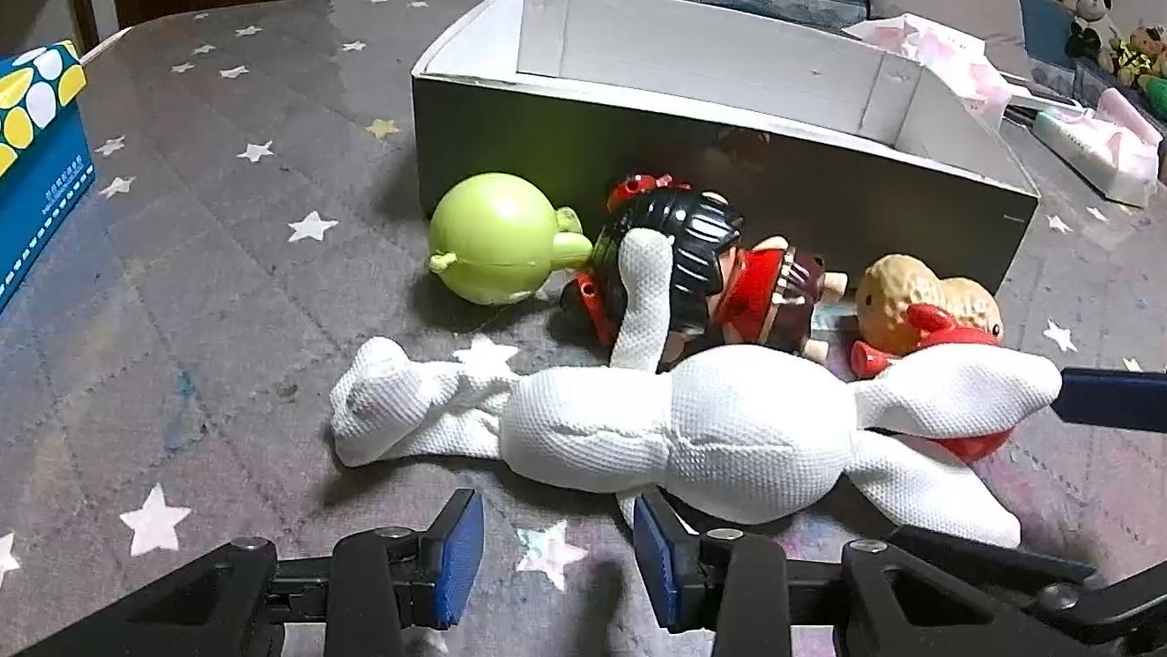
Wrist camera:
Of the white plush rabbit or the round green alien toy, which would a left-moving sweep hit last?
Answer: the round green alien toy
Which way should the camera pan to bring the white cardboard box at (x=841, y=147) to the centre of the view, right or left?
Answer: right
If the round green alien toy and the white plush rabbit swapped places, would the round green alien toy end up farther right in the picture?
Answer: yes
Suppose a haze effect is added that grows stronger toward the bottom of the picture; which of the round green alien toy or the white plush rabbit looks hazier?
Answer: the white plush rabbit
